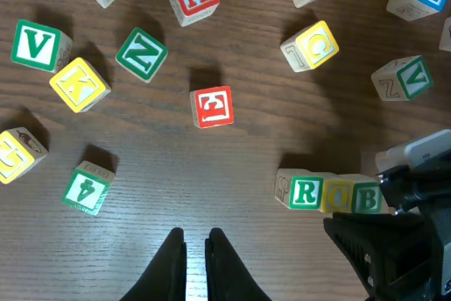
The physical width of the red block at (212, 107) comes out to 32mm.
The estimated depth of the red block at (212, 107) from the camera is 227mm.
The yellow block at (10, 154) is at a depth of 209mm.
